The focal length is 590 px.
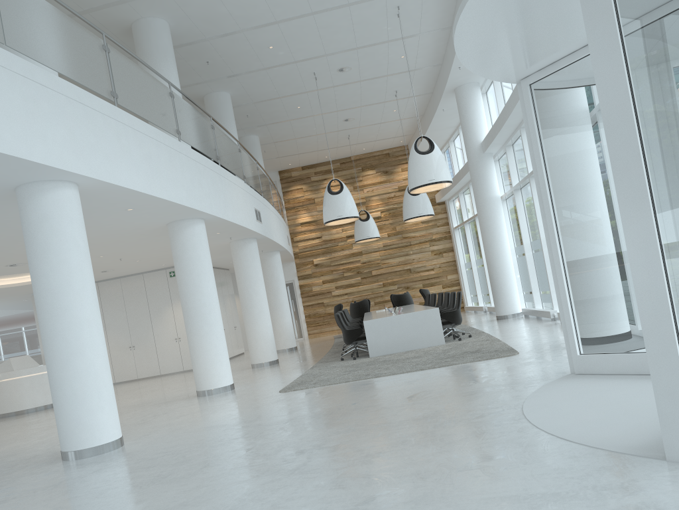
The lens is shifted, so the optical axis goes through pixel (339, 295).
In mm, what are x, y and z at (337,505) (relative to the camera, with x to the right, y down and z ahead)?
(-14, 1240, 3491)

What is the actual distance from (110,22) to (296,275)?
536 inches

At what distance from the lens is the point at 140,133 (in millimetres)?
8103

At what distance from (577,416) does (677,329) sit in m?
1.55

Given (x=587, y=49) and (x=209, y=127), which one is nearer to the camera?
(x=587, y=49)

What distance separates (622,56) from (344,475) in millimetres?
3049

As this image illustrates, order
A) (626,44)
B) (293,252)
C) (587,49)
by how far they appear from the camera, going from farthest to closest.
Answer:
1. (293,252)
2. (587,49)
3. (626,44)

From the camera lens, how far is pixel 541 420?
4554mm

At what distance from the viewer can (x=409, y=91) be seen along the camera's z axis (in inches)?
656

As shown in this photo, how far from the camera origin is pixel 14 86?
5.75 m

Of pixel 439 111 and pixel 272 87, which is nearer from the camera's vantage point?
pixel 272 87

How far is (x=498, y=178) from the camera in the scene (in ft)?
52.3

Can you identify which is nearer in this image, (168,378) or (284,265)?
(168,378)

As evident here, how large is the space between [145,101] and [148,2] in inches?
98.6

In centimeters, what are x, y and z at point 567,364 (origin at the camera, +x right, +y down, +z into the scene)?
(264, 80, 680)

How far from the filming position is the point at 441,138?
2040 centimetres

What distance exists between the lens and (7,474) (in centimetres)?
635

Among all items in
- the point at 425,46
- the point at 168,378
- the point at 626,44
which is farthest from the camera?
the point at 168,378

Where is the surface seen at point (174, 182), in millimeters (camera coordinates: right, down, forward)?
(-2504, -1713, 8937)

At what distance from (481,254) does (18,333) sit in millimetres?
33669

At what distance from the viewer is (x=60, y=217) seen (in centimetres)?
656

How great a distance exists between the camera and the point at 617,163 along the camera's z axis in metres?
3.22

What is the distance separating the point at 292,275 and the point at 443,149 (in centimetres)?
747
